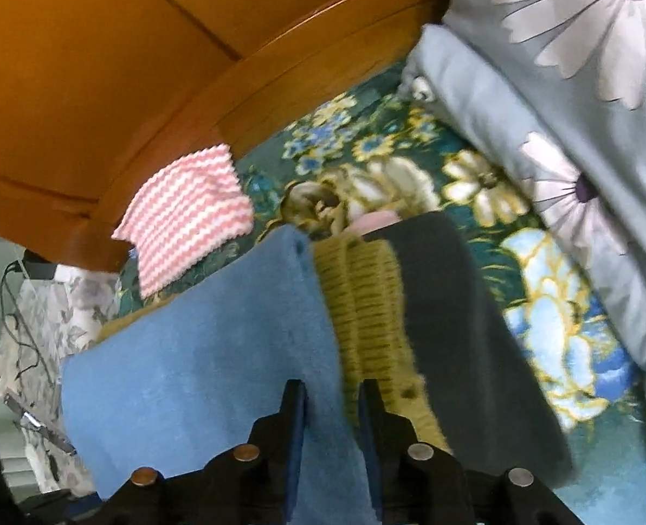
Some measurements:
[request] Does pixel (416, 90) lie farther from the camera than pixel (208, 428)?
[reply] Yes.
[request] Give me the depth of pixel (263, 307). I need it in millimeters. A rough figure will do.
[reply] Somewhere near 142 millimetres.
[request] does pixel (551, 378) sit further than 500 millimetres away from the lens
[reply] No.
[request] 78 millimetres — is pixel (130, 447) closer than that to the camera?
[reply] No.
[request] Compute the depth of pixel (155, 331) in camera coordinates. I need it in millimeters. A rough figure will do.
[reply] Estimated at 165 millimetres.
